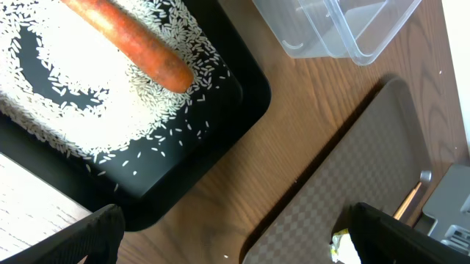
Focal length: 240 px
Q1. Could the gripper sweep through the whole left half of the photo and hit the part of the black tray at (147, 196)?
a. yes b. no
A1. a

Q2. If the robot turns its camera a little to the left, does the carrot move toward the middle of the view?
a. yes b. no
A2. a

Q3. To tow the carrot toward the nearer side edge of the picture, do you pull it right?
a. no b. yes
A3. a

